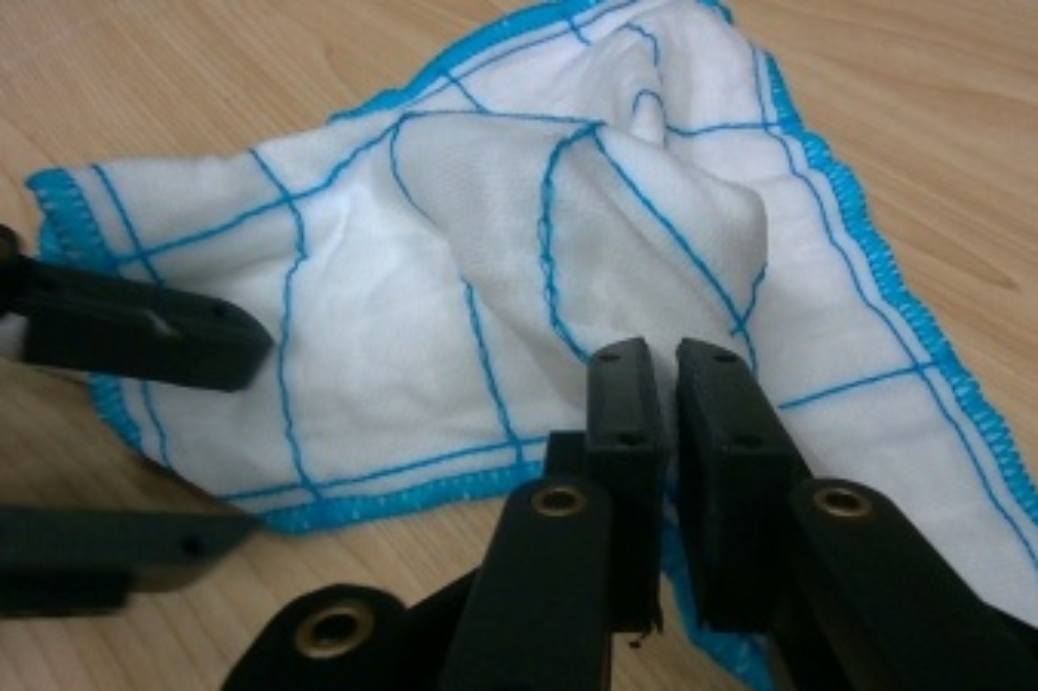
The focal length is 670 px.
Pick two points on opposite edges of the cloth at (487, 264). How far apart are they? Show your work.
Physical size ≈ 19.8 cm
Edges: (37, 208), (927, 319)
Apparent size = √((927 - 37)² + (319 - 208)²) = 897 px
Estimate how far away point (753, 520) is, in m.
0.077
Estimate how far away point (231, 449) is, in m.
0.142
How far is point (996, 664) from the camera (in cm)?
5.0
